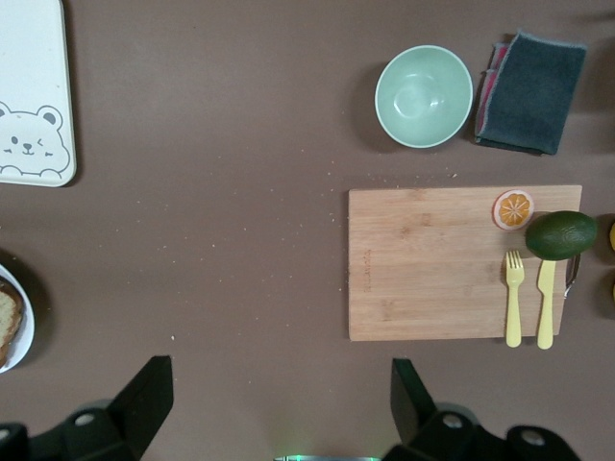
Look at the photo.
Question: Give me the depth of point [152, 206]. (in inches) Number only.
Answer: 21.6

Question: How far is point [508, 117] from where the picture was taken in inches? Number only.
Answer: 19.4

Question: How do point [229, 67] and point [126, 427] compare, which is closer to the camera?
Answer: point [126, 427]

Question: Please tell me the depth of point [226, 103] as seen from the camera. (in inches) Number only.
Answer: 20.1

